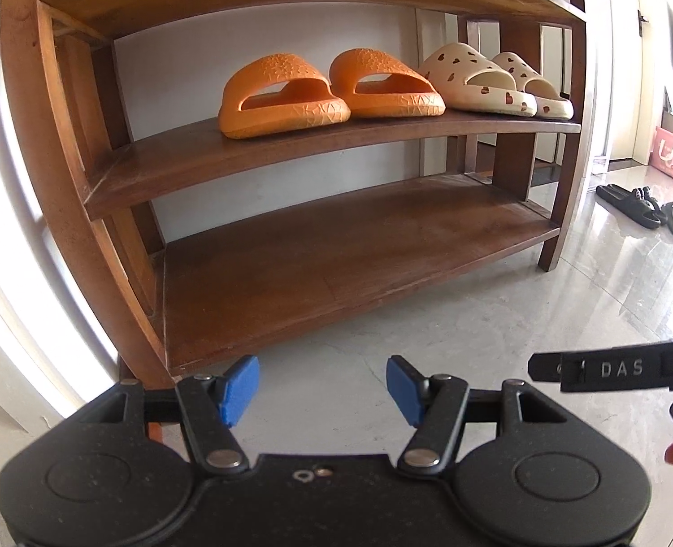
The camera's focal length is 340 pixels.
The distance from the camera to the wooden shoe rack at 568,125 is 366 millimetres.
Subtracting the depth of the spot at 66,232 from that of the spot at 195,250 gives 296 millimetres.
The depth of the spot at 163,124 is 424 millimetres.
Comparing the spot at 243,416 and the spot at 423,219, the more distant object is the spot at 423,219.
